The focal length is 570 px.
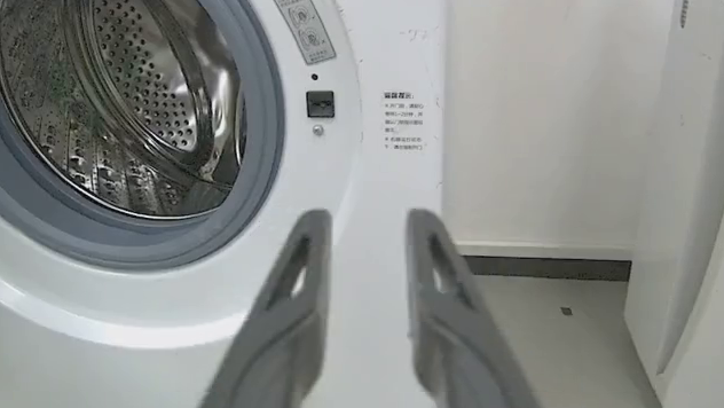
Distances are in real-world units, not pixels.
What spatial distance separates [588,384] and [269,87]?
0.645 metres

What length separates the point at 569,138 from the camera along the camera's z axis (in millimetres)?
927

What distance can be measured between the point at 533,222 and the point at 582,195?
95 mm

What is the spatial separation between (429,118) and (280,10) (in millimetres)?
141

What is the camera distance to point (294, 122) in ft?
1.531

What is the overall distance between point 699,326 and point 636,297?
18.7 centimetres

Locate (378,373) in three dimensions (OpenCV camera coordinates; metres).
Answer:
(0.017, 0.163, 0.547)

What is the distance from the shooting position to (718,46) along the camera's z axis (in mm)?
561

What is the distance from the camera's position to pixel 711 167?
611 mm

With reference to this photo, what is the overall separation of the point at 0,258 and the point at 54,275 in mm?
61

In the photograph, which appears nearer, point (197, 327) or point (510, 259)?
point (197, 327)

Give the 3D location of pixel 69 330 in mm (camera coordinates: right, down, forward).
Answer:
(-304, 132, 587)

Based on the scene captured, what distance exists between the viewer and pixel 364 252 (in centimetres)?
49.0

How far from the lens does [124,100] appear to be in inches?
35.49

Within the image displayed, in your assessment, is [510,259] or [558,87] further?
[510,259]

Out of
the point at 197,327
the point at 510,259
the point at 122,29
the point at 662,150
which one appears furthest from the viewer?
the point at 510,259

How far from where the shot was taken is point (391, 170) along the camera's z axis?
0.451 m

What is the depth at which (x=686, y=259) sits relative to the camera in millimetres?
669

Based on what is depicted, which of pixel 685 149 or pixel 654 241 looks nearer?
pixel 685 149

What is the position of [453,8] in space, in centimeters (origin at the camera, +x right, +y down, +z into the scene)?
(14.3, -30.3, 87.0)

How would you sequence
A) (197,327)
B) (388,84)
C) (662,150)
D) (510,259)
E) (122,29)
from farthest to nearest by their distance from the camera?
(510,259), (122,29), (662,150), (197,327), (388,84)

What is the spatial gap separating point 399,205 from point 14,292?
427 mm

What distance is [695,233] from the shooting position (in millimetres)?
650
